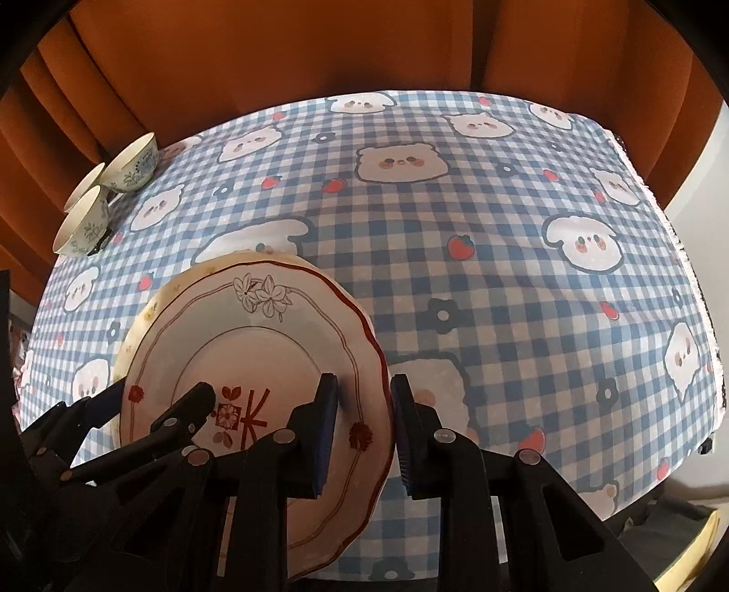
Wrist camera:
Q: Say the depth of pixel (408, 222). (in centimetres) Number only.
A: 23.2
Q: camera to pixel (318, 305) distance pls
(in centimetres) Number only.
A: 13.4
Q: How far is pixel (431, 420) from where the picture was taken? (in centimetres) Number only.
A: 8.9
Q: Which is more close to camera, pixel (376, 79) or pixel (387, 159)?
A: pixel (387, 159)
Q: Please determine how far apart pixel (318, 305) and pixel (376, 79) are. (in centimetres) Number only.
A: 42.4
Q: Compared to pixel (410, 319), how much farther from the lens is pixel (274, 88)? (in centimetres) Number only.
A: 14.3
